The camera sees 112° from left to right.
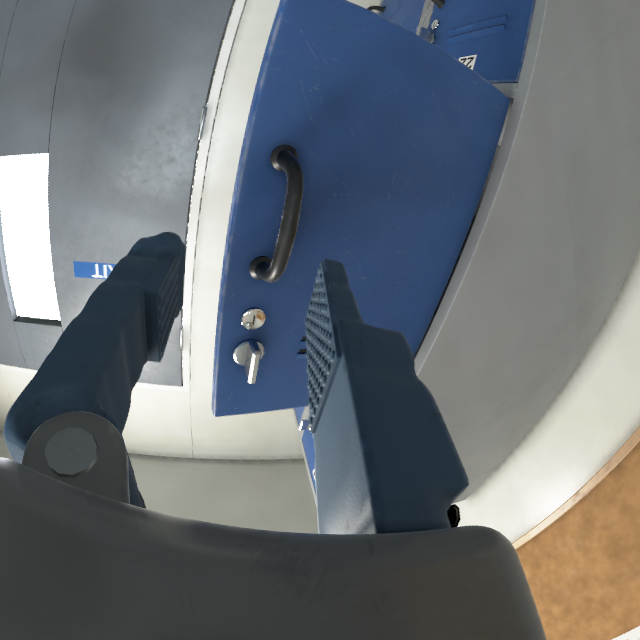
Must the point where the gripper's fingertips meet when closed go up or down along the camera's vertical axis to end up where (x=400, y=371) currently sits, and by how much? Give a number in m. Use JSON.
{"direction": "down", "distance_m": 0.025}

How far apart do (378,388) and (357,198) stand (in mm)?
226

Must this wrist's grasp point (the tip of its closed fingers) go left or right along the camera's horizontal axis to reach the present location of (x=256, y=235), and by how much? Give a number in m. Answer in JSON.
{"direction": "left", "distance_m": 0.045}

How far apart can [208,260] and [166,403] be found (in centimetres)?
70.6

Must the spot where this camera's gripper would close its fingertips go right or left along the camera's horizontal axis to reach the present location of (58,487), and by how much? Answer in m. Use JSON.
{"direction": "left", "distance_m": 0.028}

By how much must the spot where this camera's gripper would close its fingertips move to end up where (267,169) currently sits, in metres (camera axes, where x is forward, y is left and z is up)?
(0.074, 0.034, 0.096)

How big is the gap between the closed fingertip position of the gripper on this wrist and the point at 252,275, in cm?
12.8

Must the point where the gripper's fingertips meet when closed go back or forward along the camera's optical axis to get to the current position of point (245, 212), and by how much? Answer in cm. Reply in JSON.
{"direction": "forward", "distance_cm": 8.6}

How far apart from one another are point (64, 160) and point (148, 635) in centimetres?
114.3

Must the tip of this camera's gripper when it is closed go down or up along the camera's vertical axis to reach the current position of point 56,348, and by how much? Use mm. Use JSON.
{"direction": "down", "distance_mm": 19}

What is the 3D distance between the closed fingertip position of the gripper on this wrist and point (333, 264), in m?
0.018

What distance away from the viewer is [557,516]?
498 mm

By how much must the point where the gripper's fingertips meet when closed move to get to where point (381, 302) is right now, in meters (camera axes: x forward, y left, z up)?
(0.195, -0.069, 0.005)

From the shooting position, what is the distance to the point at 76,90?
59.3cm

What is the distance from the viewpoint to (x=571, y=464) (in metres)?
0.521

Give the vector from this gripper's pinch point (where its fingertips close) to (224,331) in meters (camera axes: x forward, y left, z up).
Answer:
(0.137, 0.081, -0.023)

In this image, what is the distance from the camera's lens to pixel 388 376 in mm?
73

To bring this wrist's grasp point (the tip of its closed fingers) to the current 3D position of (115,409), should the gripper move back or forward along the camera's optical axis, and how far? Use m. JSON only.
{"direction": "back", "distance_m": 0.078}

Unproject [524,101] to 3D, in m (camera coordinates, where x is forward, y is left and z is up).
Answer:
(0.238, -0.212, 0.226)

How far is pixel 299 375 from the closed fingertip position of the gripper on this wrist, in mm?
220
